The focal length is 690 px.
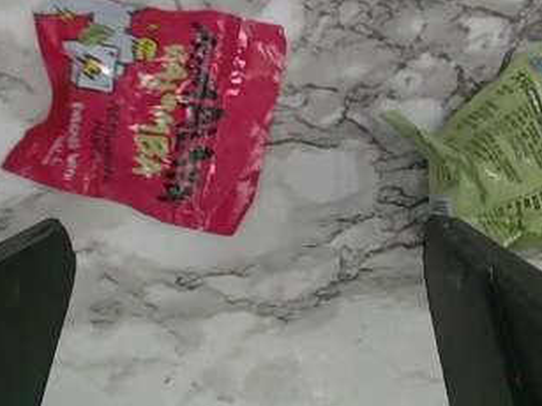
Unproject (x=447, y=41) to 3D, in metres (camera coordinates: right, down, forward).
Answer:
(0.072, -0.066, 0.277)

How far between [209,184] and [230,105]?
3.3 centimetres

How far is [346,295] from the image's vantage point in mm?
295

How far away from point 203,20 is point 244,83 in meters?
0.031

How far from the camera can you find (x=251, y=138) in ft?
0.933

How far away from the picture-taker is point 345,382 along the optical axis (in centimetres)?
30.1

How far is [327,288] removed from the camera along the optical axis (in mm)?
296

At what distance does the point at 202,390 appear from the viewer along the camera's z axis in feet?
1.004

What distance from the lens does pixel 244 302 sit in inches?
11.76

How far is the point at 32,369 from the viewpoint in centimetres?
12.8

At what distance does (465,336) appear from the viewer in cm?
12.2

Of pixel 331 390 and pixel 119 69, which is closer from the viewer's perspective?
pixel 119 69

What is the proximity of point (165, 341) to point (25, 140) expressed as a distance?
103 millimetres

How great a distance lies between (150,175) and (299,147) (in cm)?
6.2

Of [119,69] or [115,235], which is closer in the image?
[119,69]

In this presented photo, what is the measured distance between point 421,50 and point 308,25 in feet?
0.155

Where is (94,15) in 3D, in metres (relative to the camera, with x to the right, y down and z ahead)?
(-0.071, -0.076, 0.274)

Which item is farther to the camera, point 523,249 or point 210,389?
point 210,389

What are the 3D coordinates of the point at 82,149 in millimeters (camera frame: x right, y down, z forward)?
(-77, -22, 282)

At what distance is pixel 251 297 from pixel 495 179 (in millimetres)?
112

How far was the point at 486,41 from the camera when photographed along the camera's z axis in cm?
27.6
